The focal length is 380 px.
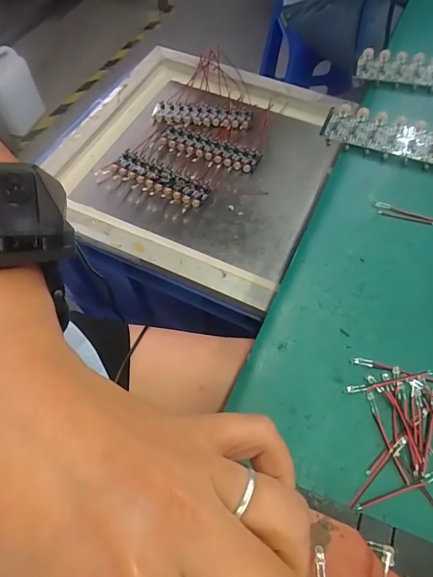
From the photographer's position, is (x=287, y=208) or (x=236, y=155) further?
(x=236, y=155)

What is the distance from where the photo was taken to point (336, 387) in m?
0.221

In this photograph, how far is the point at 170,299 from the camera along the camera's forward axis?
1.754ft

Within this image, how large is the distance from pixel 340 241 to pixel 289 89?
0.458m

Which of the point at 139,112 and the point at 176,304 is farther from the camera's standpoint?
the point at 139,112

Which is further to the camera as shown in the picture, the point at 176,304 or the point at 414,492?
the point at 176,304

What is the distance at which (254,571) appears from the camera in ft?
0.349

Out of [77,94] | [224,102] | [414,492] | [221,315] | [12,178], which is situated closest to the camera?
[12,178]

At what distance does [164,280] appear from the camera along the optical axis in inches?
19.32

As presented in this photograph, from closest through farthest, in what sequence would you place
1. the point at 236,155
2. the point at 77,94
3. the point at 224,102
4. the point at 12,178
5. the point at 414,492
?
the point at 12,178 < the point at 414,492 < the point at 236,155 < the point at 224,102 < the point at 77,94

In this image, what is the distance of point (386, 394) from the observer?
216 mm

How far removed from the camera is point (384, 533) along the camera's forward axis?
0.565 ft

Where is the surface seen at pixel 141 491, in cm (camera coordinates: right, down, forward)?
(-2.1, 5.6, 10.5)

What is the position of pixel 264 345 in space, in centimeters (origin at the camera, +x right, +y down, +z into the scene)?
(3.0, 3.6, 23.7)

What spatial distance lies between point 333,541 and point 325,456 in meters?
0.051

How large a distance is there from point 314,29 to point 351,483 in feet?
3.040

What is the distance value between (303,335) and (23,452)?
171mm

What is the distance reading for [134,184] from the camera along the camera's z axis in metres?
0.555

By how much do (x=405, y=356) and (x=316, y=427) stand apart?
7.1 centimetres

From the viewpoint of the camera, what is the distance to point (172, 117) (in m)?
0.624

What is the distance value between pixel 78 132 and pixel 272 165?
0.302 m

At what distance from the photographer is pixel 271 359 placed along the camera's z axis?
0.231 m

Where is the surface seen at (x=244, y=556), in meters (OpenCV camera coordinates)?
(0.008, 0.076, 0.107)
